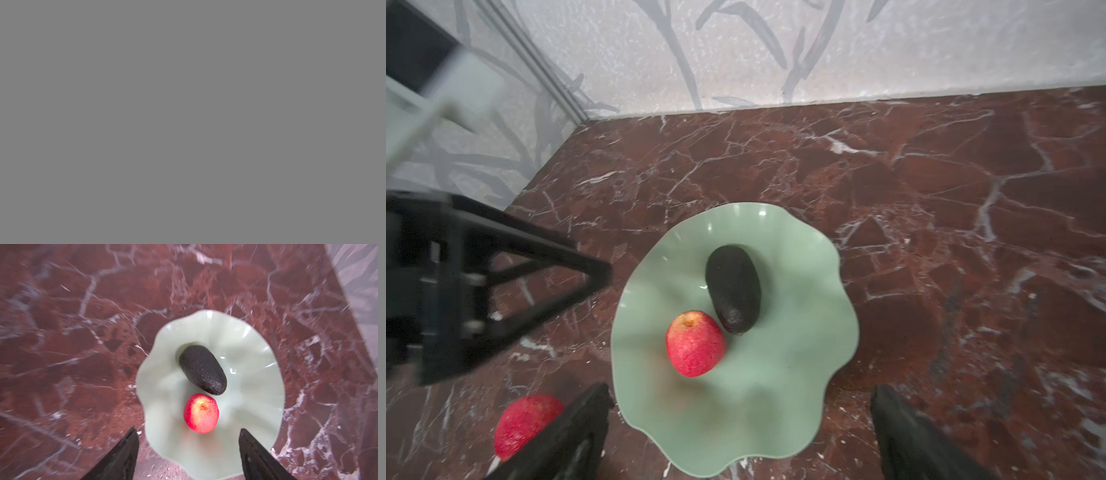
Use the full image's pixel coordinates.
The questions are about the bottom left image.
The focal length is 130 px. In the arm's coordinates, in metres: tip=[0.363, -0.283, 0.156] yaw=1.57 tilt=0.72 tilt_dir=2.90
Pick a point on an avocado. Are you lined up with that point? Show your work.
Avocado: at (203, 369)
Where the gripper would land if lowered straight down: (171, 414)
Error right in the picture ≈ 0.044 m
Error up in the picture ≈ 0.063 m
Picture right, in the arm's axes = (cos(yaw), sin(yaw)) = (cos(1.57), sin(1.57)) = (0.001, 1.000)
Picture up, in the arm's axes = (-sin(yaw), cos(yaw)) = (-1.000, 0.001)
Move = error right × picture right + error up × picture up = 0.044 × (0.001, 1.000) + 0.063 × (-1.000, 0.001) = (-0.063, 0.044) m
New position = tip + move = (0.363, -0.283) + (-0.063, 0.044) = (0.300, -0.239) m
Distance to move = √((-0.063)² + 0.044²) = 0.077 m
Lined up (within 0.02 m)? 0.077 ≥ 0.02, so no
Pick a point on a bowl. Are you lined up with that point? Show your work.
Bowl: at (245, 387)
Where the gripper would land if lowered straight down: (171, 414)
Error right in the picture ≈ 0.141 m
Error up in the picture ≈ 0.041 m
Picture right, in the arm's axes = (cos(yaw), sin(yaw)) = (cos(1.57), sin(1.57)) = (0.001, 1.000)
Picture up, in the arm's axes = (-sin(yaw), cos(yaw)) = (-1.000, 0.001)
Move = error right × picture right + error up × picture up = 0.141 × (0.001, 1.000) + 0.041 × (-1.000, 0.001) = (-0.041, 0.141) m
New position = tip + move = (0.363, -0.283) + (-0.041, 0.141) = (0.322, -0.142) m
Distance to move = √((-0.041)² + 0.141²) = 0.147 m
Lined up (within 0.02 m)? 0.147 ≥ 0.02, so no
